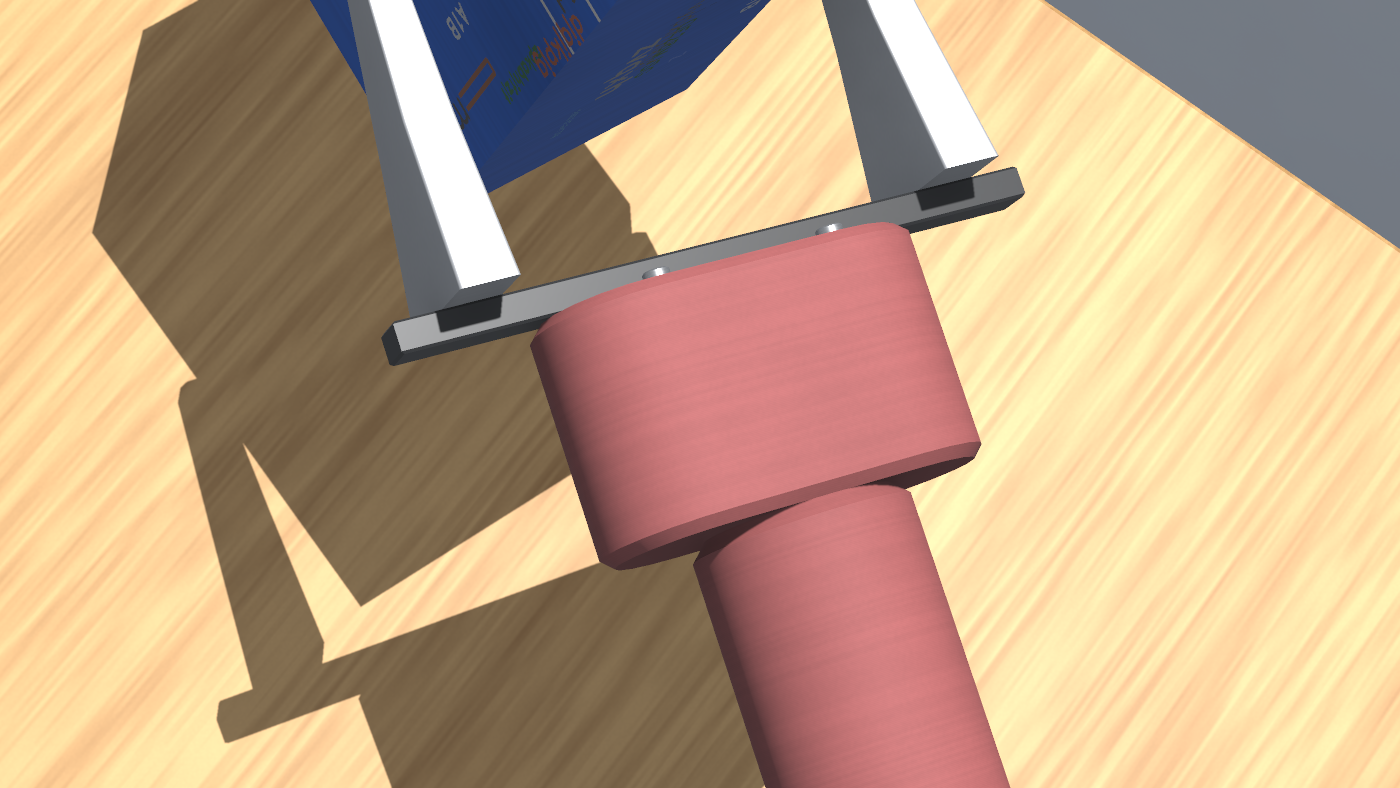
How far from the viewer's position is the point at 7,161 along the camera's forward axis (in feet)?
2.206

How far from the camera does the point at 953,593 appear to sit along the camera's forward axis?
0.664 metres

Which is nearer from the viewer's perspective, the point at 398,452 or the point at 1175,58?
the point at 398,452

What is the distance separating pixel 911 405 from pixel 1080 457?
0.495 ft

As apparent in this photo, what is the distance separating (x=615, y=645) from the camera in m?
0.651

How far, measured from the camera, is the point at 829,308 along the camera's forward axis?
0.534m

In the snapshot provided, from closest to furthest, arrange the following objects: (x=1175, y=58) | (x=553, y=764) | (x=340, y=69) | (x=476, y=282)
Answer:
1. (x=476, y=282)
2. (x=553, y=764)
3. (x=340, y=69)
4. (x=1175, y=58)

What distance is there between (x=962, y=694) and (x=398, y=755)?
0.516 ft

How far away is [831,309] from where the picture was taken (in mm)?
534

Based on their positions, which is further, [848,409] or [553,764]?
[553,764]

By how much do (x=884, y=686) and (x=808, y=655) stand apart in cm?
1.4

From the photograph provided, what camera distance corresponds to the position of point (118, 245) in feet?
2.194

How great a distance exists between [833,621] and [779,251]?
66mm

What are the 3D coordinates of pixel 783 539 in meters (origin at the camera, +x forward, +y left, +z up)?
(0.523, -0.014, -0.025)

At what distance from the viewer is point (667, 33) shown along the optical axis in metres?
0.568

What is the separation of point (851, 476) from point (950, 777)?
54 mm

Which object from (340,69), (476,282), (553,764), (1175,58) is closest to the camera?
(476,282)

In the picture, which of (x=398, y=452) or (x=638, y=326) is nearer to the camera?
(x=638, y=326)

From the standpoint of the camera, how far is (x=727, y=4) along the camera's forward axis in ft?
1.886

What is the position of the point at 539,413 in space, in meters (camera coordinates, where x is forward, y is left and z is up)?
(0.667, 0.035, -0.004)

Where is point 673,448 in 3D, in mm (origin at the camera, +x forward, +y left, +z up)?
(520, 5, -9)

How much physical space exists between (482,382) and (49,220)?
10.1 centimetres

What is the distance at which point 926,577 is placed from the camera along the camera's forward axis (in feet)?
1.741
